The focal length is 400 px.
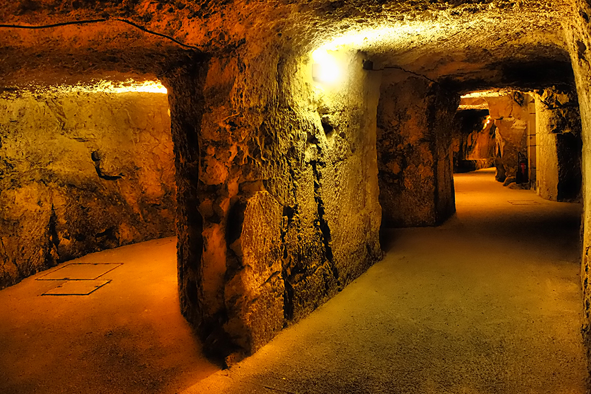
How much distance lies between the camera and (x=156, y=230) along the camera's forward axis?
630cm

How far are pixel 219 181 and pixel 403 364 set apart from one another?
1.63 m

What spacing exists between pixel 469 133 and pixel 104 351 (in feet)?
61.6

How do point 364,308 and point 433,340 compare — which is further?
point 364,308

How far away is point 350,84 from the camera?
3.77 metres

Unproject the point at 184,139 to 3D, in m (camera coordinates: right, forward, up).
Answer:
(-0.85, 3.03, 0.44)

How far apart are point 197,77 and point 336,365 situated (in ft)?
6.89

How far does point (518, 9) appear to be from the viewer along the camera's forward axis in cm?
253

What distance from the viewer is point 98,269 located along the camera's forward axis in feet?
15.7

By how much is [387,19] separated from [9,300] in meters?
4.18

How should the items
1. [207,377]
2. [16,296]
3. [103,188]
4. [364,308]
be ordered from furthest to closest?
[103,188] → [16,296] → [364,308] → [207,377]

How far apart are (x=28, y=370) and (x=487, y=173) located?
1626cm

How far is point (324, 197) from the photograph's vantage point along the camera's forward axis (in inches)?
134

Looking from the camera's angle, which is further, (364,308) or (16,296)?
(16,296)

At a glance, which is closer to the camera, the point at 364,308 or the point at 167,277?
the point at 364,308

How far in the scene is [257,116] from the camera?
107 inches

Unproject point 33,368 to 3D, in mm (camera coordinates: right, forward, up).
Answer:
(-1709, 2602, -1117)

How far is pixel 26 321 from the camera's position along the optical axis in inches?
132

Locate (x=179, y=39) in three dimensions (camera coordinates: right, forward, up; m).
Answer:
(-0.69, 2.37, 0.94)

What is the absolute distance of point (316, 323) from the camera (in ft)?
9.89

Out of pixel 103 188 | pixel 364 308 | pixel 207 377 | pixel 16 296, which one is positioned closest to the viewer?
pixel 207 377

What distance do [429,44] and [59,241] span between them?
4.82m

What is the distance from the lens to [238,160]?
265 centimetres
